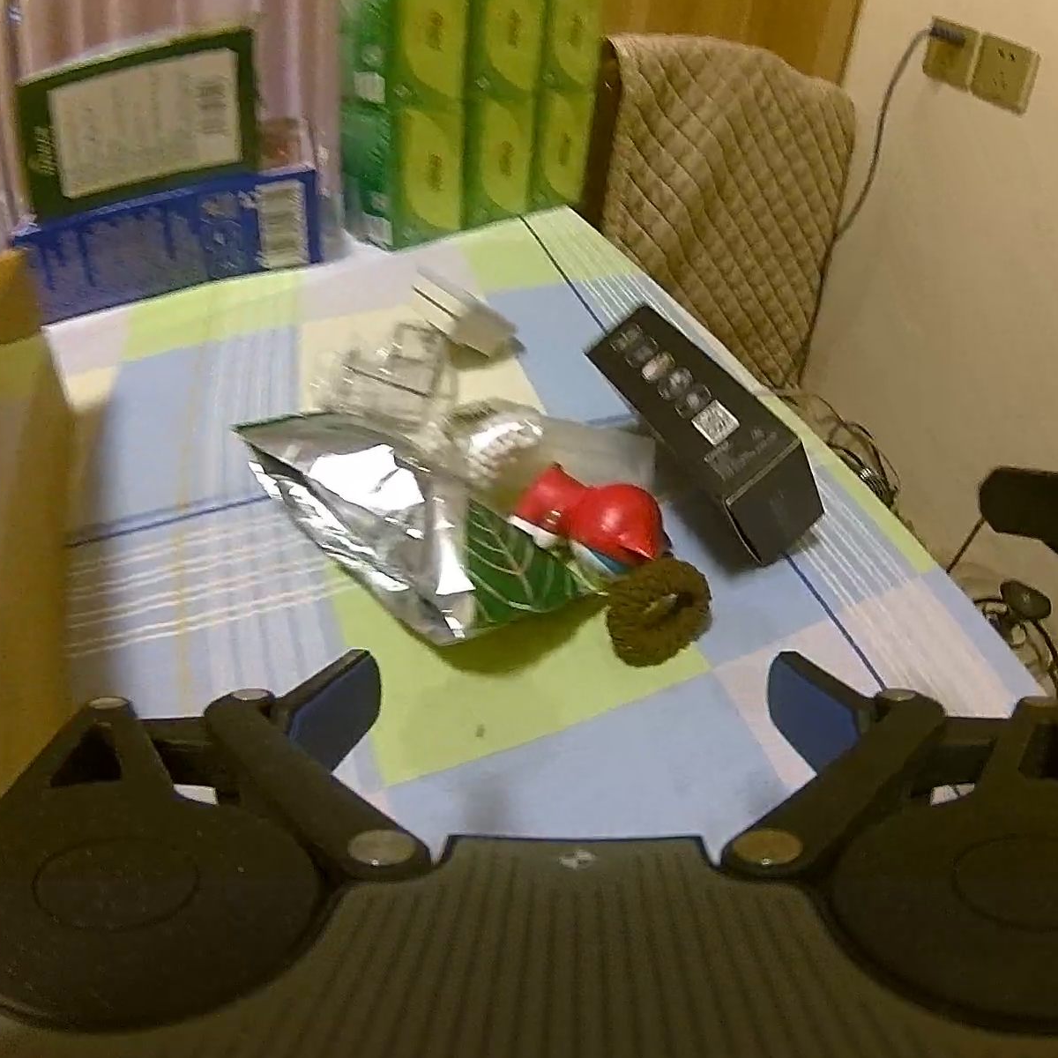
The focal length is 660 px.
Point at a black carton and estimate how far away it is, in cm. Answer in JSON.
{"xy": [709, 449], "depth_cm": 28.5}
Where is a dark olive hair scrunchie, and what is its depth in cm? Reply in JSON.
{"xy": [660, 616], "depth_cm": 28.7}
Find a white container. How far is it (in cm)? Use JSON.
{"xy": [462, 316], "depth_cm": 39.2}
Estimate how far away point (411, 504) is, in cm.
28.5
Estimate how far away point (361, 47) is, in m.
0.424
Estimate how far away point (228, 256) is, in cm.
47.0
